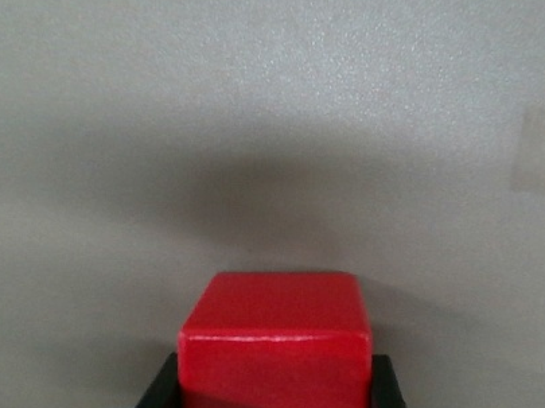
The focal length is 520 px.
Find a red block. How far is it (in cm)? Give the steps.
Position in the image: (275, 346)
Edges: (182, 386), (368, 386)
Size in the image = 368 − 182 = 186 px
True size ≈ 4.9 cm
Distance = focal length × true size / size in the image = 520 × 4.9 / 186 = 13.7 cm
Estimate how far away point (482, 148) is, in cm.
17.5
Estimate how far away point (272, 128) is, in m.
0.173
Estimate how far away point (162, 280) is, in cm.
18.0
